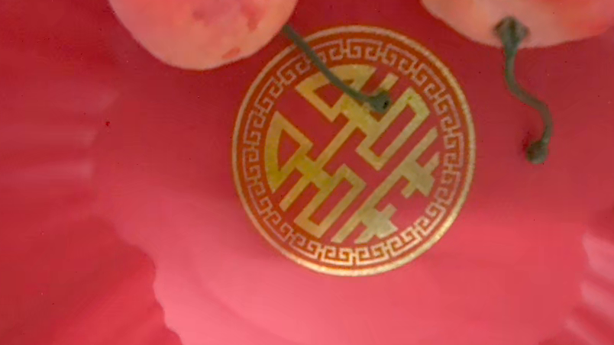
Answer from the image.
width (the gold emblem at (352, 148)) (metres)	0.06
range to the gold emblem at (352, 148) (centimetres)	13
